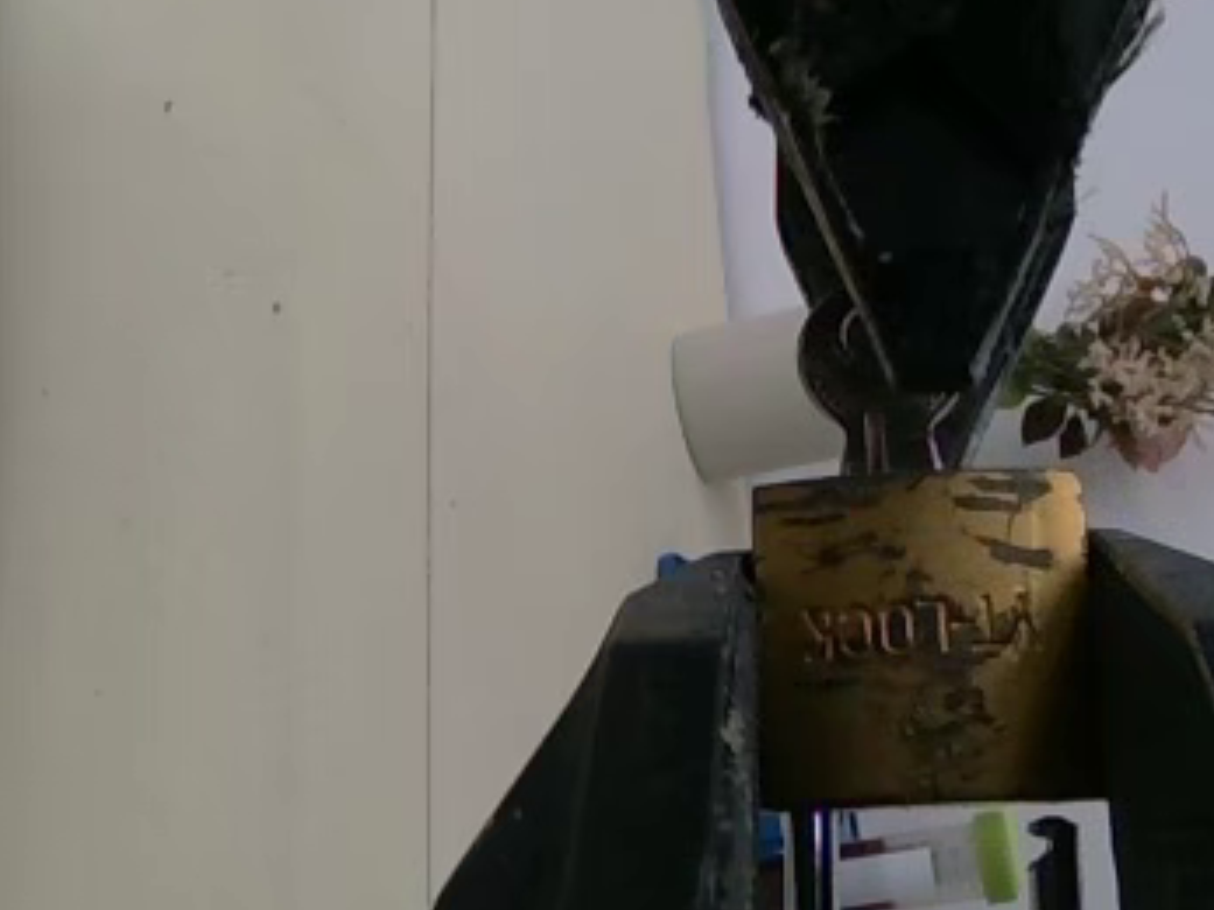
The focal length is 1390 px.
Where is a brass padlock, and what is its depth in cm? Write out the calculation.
Location: (918, 638)
Opposite edges: (917, 472), (929, 804)
Size in the image = √((929 - 917)² + (804 - 472)²) = 332 px
Real size ≈ 2.3 cm
Depth = focal length × real size / size in the image = 1390 × 2.3 / 332 = 9.6 cm
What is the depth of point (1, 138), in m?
0.232
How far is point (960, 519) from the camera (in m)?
0.096
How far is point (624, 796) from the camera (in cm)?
6.9
